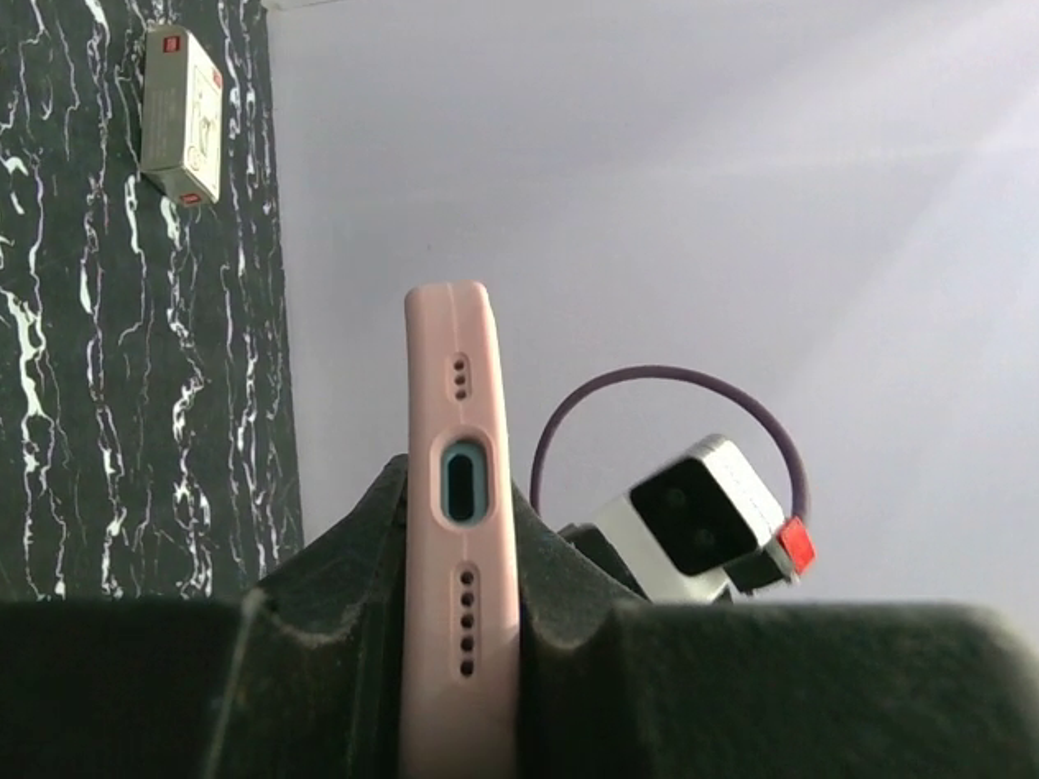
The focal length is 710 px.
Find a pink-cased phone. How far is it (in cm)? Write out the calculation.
Location: (461, 539)
Edges: (409, 529), (514, 530)
Span in pixels = √((514 - 409)² + (530 - 529)²) = 105 px
Physical span ≈ 1.3 cm
Depth = focal length × physical span / span in pixels = 710 × 1.3 / 105 = 8.8 cm
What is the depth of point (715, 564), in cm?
26.6
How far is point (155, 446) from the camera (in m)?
0.47
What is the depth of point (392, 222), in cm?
78.4
